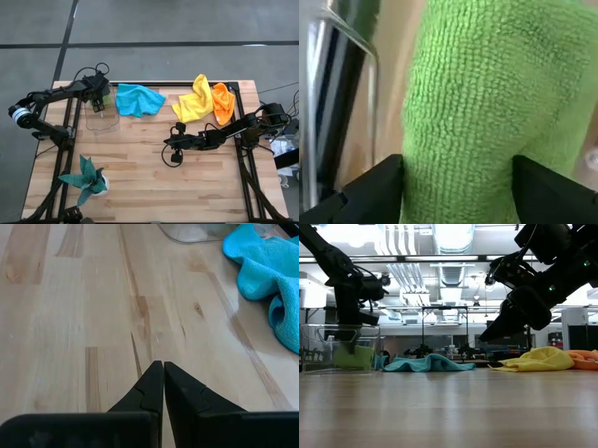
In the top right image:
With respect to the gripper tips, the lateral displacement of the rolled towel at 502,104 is 1.2 centimetres to the right.
